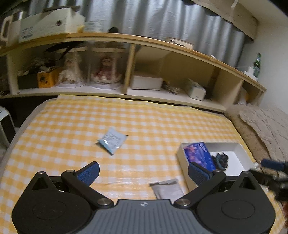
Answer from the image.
is the light blue pouch at (111, 140) thinner than 5 in across
Answer yes or no.
Answer: yes
